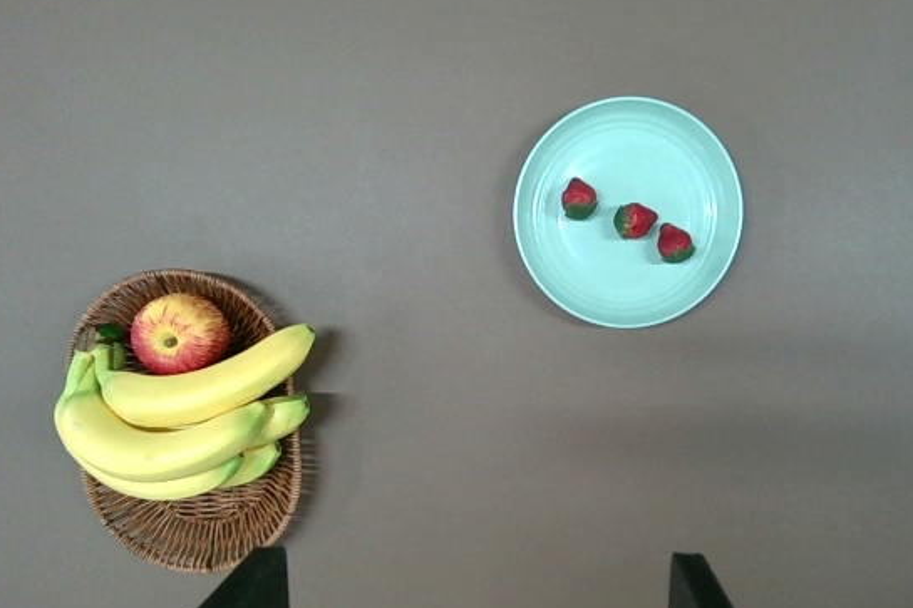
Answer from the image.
At what distance from the camera does the small red strawberry near (x=634, y=220) appear? Reply in plain English.
Answer: 553 mm.
At what distance from the camera does the round mint-green glossy plate near (x=637, y=148) appear? Reply in plain English.
Answer: 575 mm.
Test: the round mint-green glossy plate near (x=637, y=148) width greater than 270 mm?
Answer: no
In three-dimensional space, how far apart are the small red strawberry near (x=634, y=220) and the round mint-green glossy plate near (x=637, y=148)? Reply in plain English.
Answer: Just about 72 mm.
